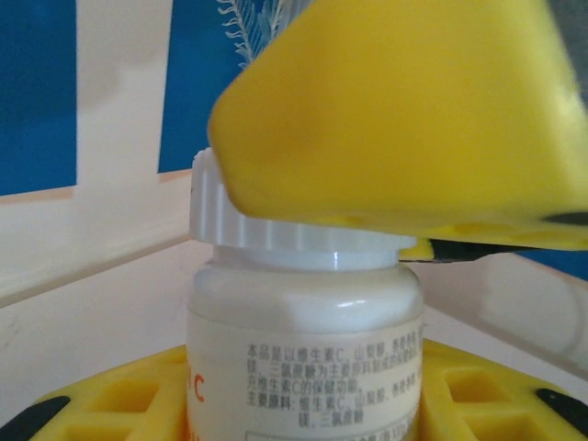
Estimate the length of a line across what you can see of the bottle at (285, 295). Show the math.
Physical span ≈ 4.0 cm
Opposite edges: (189, 295), (422, 295)
Span in pixels = 422 - 189 = 233 px
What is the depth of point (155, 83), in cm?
49.4
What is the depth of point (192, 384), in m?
0.06
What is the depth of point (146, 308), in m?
0.46
